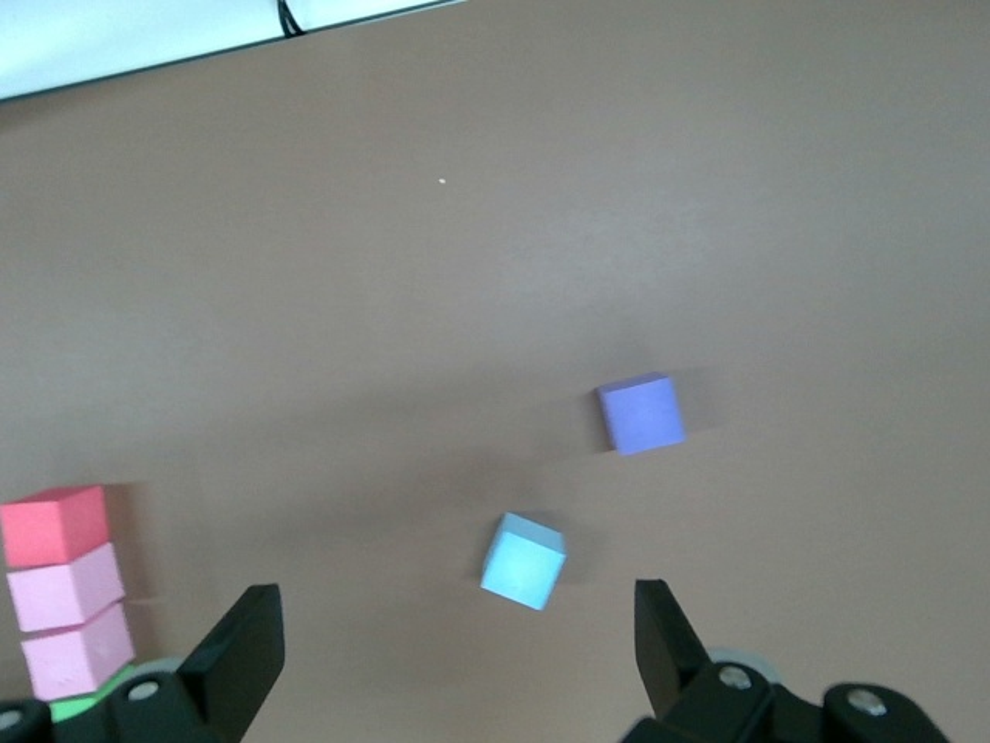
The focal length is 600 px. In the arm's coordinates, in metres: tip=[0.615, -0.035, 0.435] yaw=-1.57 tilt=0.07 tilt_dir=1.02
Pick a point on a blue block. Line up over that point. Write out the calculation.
Blue block: at (528, 553)
Going straight down, the gripper lands at: (511, 399)
Error right in the image ≈ 0.016 m
Error up in the image ≈ -0.137 m
Image right, in the arm's axes = (cos(yaw), sin(yaw)) = (cos(-1.57), sin(-1.57)) = (0.001, -1.000)
Image up, in the arm's axes = (-sin(yaw), cos(yaw)) = (1.000, 0.001)
Move = error right * image right + error up * image up = 0.016 * (0.001, -1.000) + (-0.137) * (1.000, 0.001) = (-0.137, -0.016) m
New position = tip + move = (0.615, -0.035) + (-0.137, -0.016) = (0.478, -0.051) m
Length of the move = sqrt((-0.137)^2 + (-0.016)^2) = 0.138 m
Lined up to begin with (within 0.02 m)? 0.138 >= 0.02, so no
